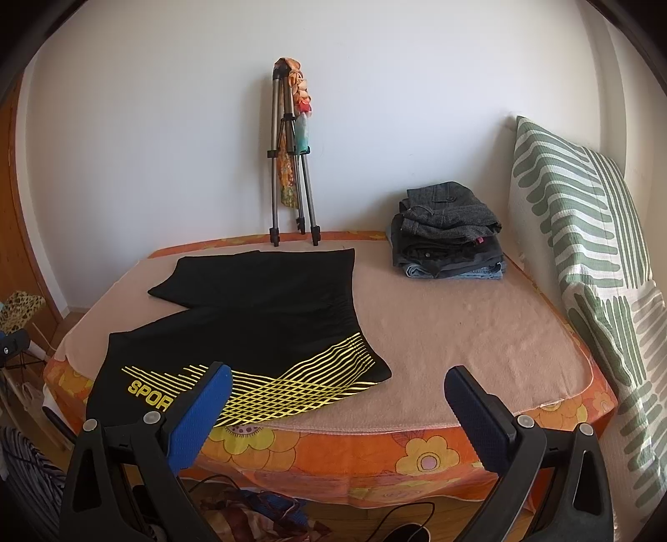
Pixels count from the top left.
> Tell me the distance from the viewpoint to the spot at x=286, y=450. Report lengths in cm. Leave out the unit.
22.9
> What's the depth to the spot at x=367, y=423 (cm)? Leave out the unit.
25.1
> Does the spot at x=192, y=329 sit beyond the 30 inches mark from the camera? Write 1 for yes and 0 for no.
0
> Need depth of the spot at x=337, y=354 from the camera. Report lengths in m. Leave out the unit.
0.330
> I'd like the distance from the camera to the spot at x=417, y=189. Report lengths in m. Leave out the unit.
0.606
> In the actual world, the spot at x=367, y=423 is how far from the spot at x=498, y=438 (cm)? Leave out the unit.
22.1
